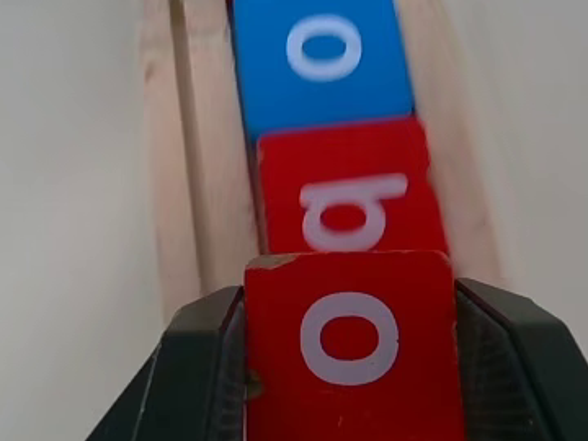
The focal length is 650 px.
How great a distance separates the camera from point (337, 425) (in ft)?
0.293

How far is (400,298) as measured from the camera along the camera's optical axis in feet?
0.303

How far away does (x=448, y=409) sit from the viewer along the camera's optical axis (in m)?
0.089

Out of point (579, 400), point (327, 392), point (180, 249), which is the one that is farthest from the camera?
point (180, 249)

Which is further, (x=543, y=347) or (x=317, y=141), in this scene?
(x=317, y=141)

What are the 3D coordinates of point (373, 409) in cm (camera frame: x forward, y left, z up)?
(8.9, -1.1, -2.7)

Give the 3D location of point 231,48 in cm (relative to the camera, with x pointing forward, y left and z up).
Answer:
(13.4, 1.3, 3.5)

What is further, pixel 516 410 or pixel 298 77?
pixel 298 77

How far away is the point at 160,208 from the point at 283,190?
0.029 meters

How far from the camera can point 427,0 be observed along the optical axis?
0.442ft

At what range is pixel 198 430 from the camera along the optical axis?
6.3 centimetres

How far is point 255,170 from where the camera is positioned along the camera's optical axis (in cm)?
12.2

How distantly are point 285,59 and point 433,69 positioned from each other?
31mm

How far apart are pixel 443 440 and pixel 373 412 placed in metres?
0.011

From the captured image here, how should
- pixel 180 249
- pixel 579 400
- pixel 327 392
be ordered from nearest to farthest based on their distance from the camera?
pixel 579 400, pixel 327 392, pixel 180 249

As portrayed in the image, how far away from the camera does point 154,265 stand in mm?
129

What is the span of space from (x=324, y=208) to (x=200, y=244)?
0.093 ft

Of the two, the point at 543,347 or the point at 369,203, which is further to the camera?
the point at 369,203

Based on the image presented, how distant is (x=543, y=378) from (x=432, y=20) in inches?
3.49

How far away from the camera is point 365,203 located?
109mm

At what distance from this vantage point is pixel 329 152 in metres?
0.113

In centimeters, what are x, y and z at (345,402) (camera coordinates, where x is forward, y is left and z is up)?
(8.9, -0.7, -2.6)
